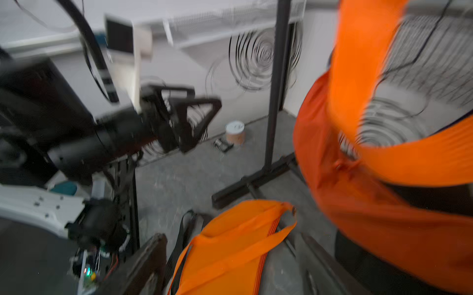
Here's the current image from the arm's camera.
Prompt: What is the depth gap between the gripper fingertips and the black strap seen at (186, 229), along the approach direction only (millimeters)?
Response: 237 millimeters

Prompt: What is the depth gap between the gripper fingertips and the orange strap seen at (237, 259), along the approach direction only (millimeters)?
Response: 161 millimeters

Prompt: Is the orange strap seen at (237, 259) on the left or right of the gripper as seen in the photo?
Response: right

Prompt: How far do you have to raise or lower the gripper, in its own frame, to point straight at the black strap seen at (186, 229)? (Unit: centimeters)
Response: down: 29.3 centimeters

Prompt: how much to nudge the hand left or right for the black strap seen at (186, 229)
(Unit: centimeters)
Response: left: 12.3 centimeters

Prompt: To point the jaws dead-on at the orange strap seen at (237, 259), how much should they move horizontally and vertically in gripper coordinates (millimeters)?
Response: right: 11 millimeters, then down: 285 millimeters

